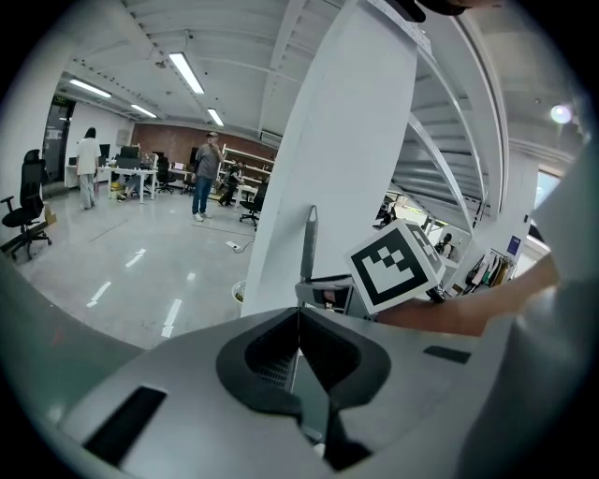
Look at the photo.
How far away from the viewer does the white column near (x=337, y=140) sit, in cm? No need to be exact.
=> 19
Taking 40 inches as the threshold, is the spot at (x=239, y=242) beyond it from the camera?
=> Yes
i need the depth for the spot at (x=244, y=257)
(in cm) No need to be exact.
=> 191
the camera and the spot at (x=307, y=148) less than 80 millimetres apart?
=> No
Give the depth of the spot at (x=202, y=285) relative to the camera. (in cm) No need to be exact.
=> 121
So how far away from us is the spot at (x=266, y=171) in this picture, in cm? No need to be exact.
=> 435
